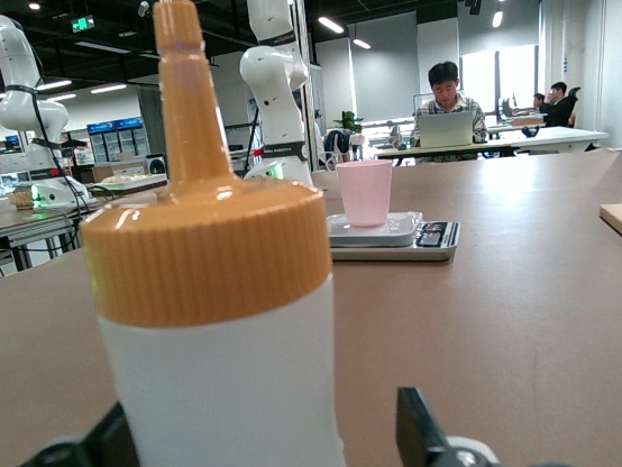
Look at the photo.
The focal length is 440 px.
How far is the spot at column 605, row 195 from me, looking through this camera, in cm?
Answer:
about 79.9 cm
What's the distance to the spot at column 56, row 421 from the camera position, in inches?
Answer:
about 11.2 in
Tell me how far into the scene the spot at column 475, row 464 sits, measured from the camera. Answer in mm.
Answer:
about 102 mm
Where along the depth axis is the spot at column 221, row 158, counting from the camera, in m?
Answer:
about 0.112 m
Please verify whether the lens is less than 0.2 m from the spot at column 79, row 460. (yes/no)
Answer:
yes
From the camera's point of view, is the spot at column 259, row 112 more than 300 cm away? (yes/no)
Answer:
no
